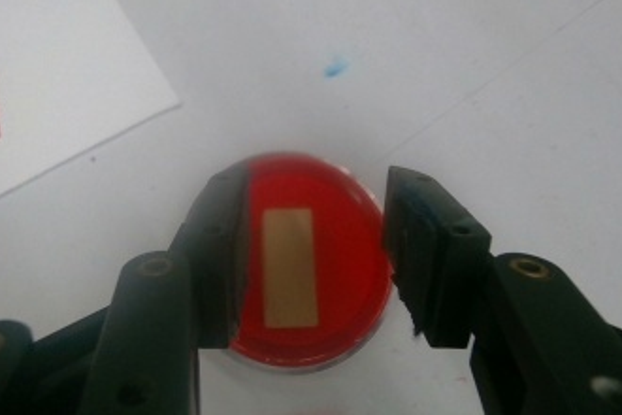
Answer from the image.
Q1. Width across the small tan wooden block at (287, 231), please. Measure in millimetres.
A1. About 15 millimetres.

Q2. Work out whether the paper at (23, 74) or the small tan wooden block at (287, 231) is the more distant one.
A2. Farther: the paper

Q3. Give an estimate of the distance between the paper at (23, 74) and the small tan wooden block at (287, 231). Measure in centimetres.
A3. The distance is about 13.3 centimetres.

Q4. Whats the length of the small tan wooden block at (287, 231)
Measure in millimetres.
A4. That's around 35 millimetres.

